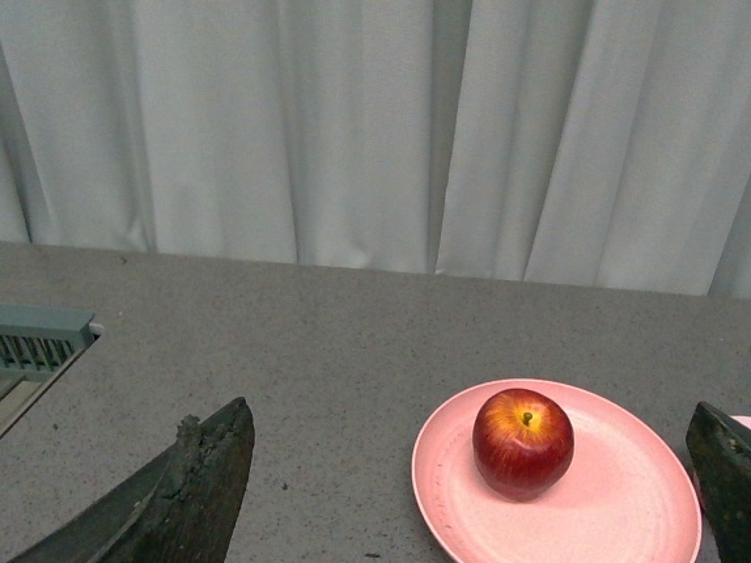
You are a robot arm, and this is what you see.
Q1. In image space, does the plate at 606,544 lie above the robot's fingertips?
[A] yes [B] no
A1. B

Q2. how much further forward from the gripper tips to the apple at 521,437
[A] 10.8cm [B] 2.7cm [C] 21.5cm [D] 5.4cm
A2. C

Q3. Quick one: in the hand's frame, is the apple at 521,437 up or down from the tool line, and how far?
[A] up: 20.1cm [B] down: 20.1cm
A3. B

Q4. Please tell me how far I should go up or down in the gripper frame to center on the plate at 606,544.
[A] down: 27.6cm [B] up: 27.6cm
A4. A

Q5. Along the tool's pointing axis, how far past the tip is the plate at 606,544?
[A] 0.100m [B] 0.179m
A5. B

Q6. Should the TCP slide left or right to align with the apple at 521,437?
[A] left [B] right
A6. B

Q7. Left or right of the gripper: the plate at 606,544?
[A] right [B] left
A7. A

